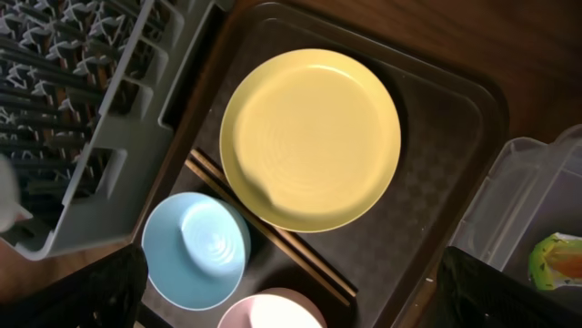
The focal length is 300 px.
Query: what depth is the yellow plate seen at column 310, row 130 at
Round it.
Result: 0.32 meters.
Query: Is the yellow plate left or right of the robot hand?
Result: Right.
